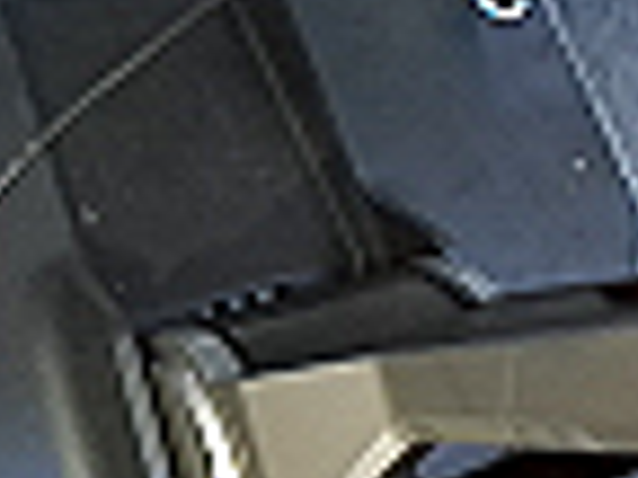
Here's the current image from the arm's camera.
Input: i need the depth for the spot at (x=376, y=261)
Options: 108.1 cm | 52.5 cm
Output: 52.5 cm
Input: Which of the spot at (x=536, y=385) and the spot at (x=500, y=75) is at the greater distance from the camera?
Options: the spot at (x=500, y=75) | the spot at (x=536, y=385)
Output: the spot at (x=500, y=75)
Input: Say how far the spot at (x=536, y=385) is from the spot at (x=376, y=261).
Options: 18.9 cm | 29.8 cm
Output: 29.8 cm
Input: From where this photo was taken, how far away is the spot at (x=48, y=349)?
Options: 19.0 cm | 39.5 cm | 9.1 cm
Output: 39.5 cm
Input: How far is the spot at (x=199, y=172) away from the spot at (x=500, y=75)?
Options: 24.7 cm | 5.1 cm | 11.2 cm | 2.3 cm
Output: 24.7 cm
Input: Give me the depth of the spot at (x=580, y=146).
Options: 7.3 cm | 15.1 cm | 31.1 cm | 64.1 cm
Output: 64.1 cm
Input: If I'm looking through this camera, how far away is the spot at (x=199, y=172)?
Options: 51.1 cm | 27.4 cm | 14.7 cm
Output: 51.1 cm
